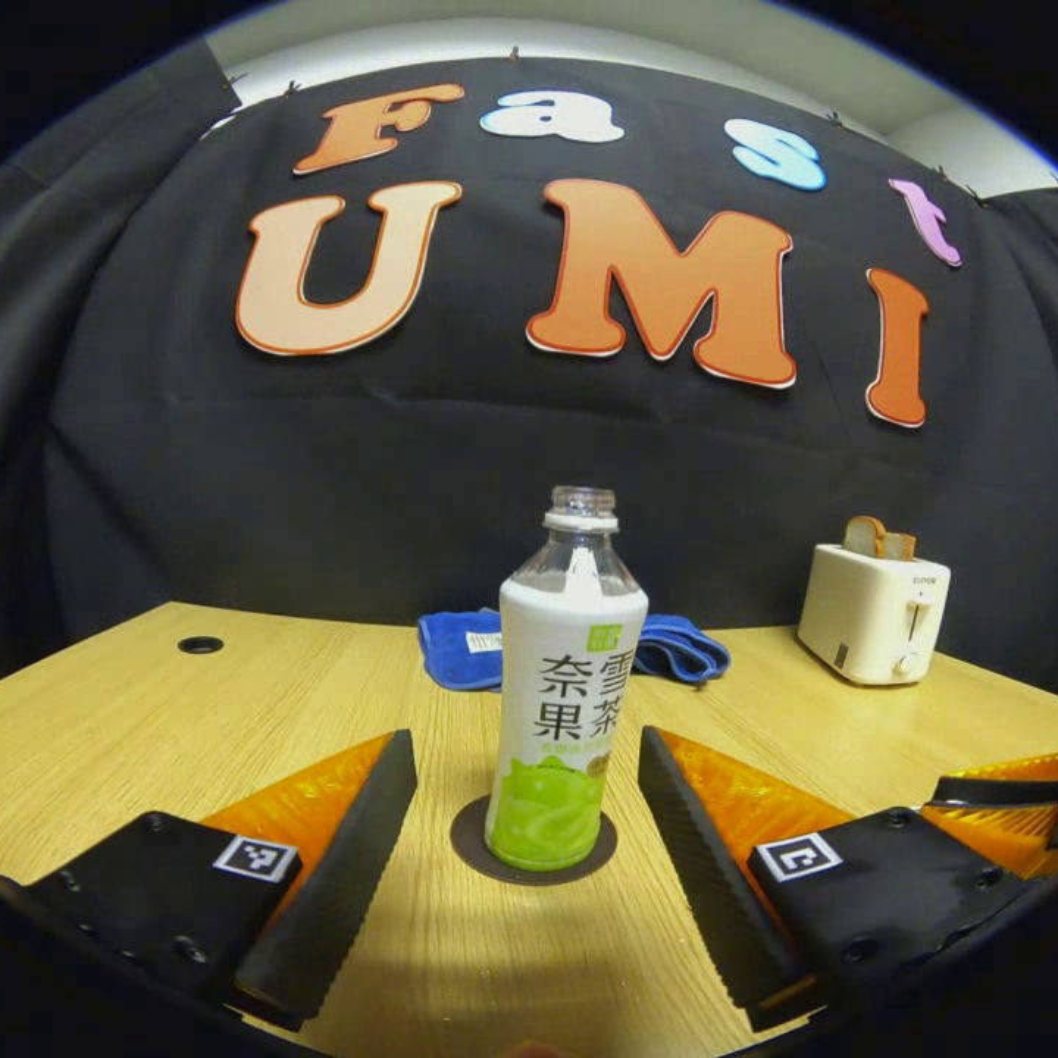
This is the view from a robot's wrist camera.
Q1. width of the uncapped bottle at x=565, y=691? (in centimetres)
A1. 5.1

Q2. Which one is more distant from the lens: the uncapped bottle at x=565, y=691 or the dark round coaster at x=482, y=860?
A2. dark round coaster

